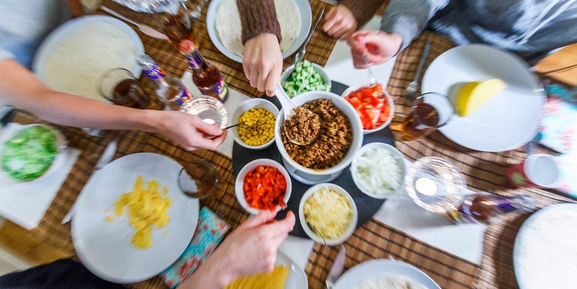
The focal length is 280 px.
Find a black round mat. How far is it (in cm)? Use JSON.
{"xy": [301, 188], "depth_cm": 58.0}
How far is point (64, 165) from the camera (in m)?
0.597
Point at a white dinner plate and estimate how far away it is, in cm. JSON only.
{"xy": [119, 233], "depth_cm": 55.3}
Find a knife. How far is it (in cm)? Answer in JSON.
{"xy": [98, 166], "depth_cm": 60.0}
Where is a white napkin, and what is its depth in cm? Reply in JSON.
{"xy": [347, 68], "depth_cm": 65.5}
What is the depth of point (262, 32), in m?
0.594
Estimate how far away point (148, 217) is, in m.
0.556
